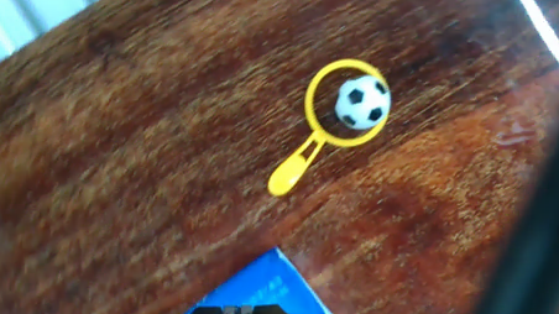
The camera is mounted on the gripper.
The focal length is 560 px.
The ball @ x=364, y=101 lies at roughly 37 cm from the camera.
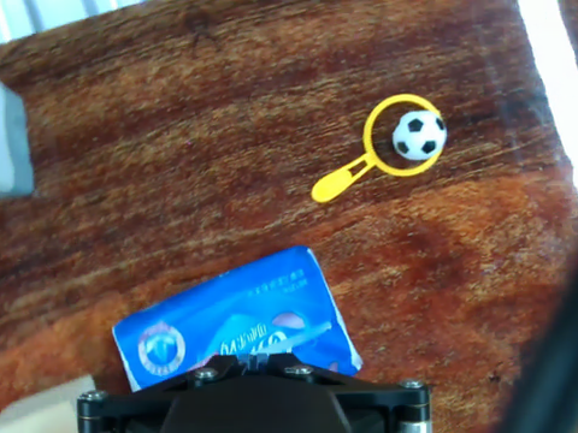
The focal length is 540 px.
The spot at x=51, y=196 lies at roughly 39 cm from the camera.
